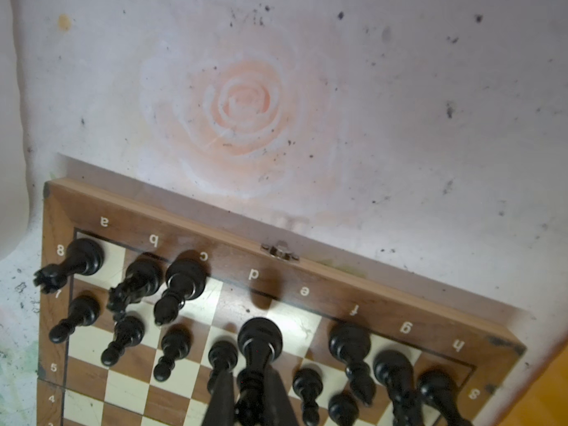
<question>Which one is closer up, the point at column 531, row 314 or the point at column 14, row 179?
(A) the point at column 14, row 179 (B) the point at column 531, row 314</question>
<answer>(A) the point at column 14, row 179</answer>
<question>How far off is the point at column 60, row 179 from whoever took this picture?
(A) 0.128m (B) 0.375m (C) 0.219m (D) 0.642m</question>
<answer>(A) 0.128m</answer>
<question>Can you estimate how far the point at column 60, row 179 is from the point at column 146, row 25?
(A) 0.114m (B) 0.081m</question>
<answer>(B) 0.081m</answer>
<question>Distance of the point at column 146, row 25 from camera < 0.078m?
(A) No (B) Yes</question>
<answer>(A) No</answer>
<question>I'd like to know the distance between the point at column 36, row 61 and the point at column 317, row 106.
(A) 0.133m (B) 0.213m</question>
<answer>(A) 0.133m</answer>
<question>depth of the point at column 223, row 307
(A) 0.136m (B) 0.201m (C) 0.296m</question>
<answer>(A) 0.136m</answer>
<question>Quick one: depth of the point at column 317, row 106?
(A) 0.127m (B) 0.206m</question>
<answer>(A) 0.127m</answer>
